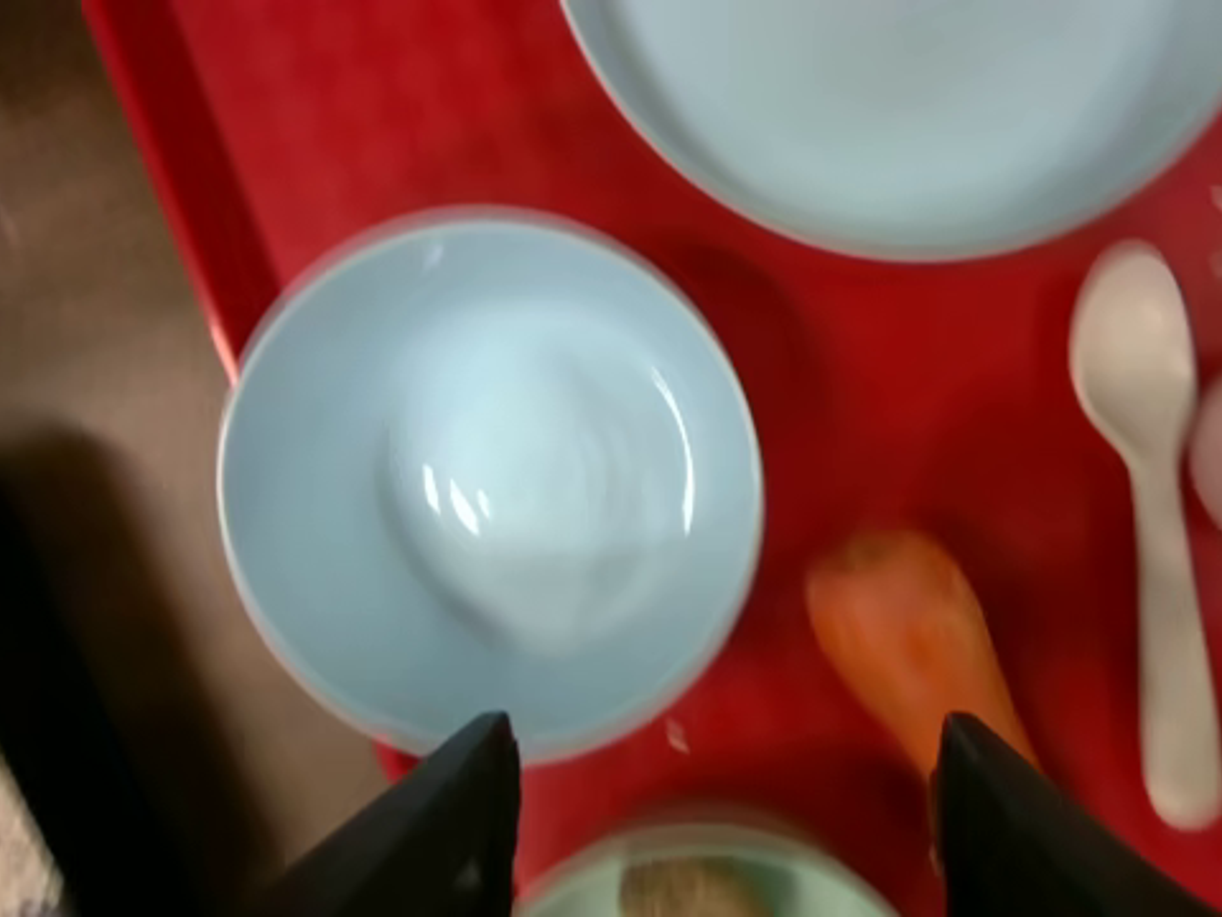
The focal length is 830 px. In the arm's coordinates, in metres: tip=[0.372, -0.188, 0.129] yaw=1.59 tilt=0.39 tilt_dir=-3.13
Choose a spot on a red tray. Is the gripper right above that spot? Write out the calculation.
Red tray: at (339, 113)
Spot straight below the gripper: (727, 584)
Gap right in the image ≈ -0.104 m
Gap up in the image ≈ 0.117 m
Image right, in the arm's axes = (cos(yaw), sin(yaw)) = (cos(1.59), sin(1.59)) = (-0.019, 1.000)
Image up, in the arm's axes = (-sin(yaw), cos(yaw)) = (-1.000, -0.019)
Move = gap right × image right + gap up × image up = -0.104 × (-0.019, 1.000) + 0.117 × (-1.000, -0.019) = (-0.115, -0.106) m
New position = tip + move = (0.372, -0.188) + (-0.115, -0.106) = (0.257, -0.294) m
Distance to move = √((-0.115)² + (-0.106)²) = 0.156 m
Lined up (within 0.02 m)? 0.156 ≥ 0.02, so no
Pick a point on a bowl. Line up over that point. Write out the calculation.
Bowl: at (492, 459)
Spot straight below the gripper: (727, 584)
Gap right in the image ≈ -0.064 m
Gap up in the image ≈ 0.025 m
Image right, in the arm's axes = (cos(yaw), sin(yaw)) = (cos(1.59), sin(1.59)) = (-0.019, 1.000)
Image up, in the arm's axes = (-sin(yaw), cos(yaw)) = (-1.000, -0.019)
Move = gap right × image right + gap up × image up = -0.064 × (-0.019, 1.000) + 0.025 × (-1.000, -0.019) = (-0.024, -0.064) m
New position = tip + move = (0.372, -0.188) + (-0.024, -0.064) = (0.348, -0.252) m
Distance to move = √((-0.024)² + (-0.064)²) = 0.068 m
Lined up before the move (within 0.02 m)? 0.068 ≥ 0.02, so no
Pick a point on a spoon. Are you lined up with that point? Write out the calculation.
Spoon: at (1131, 329)
Spot straight below the gripper: (727, 584)
Gap right in the image ≈ 0.105 m
Gap up in the image ≈ 0.061 m
Image right, in the arm's axes = (cos(yaw), sin(yaw)) = (cos(1.59), sin(1.59)) = (-0.019, 1.000)
Image up, in the arm's axes = (-sin(yaw), cos(yaw)) = (-1.000, -0.019)
Move = gap right × image right + gap up × image up = 0.105 × (-0.019, 1.000) + 0.061 × (-1.000, -0.019) = (-0.063, 0.104) m
New position = tip + move = (0.372, -0.188) + (-0.063, 0.104) = (0.309, -0.084) m
Distance to move = √((-0.063)² + 0.104²) = 0.122 m
Lined up (within 0.02 m)? 0.122 ≥ 0.02, so no
